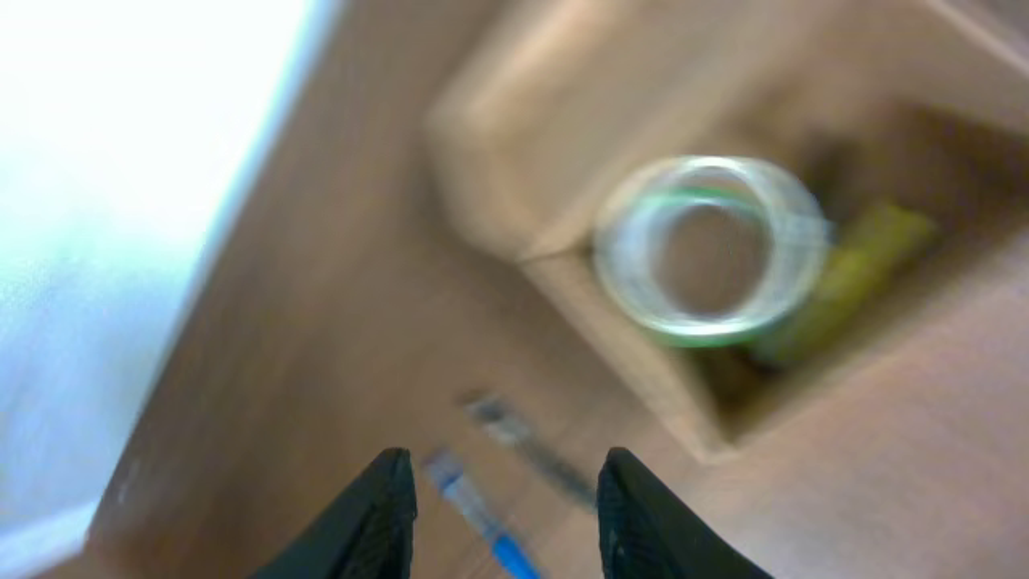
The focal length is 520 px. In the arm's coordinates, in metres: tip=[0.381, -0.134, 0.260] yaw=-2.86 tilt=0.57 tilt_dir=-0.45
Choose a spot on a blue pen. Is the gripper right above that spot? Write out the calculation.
Blue pen: pixel (452, 481)
Spot straight below the gripper: (683, 321)
Offset right in the image ≈ -0.182 m
Offset up in the image ≈ -0.150 m
Image right, in the arm's axes = (cos(yaw), sin(yaw)) = (cos(-2.86), sin(-2.86)) = (-0.961, -0.278)
Image up, in the arm's axes = (-sin(yaw), cos(yaw)) = (0.278, -0.961)
Move = offset right * image right + offset up * image up = -0.182 * (-0.961, -0.278) + (-0.150) * (0.278, -0.961) = (0.133, 0.195) m
Target = tip + move = (0.381, -0.134) + (0.133, 0.195) = (0.514, 0.061) m
Length of the move = sqrt(0.133^2 + 0.195^2) = 0.236 m
Lined up (within 0.02 m)? 0.236 >= 0.02, so no
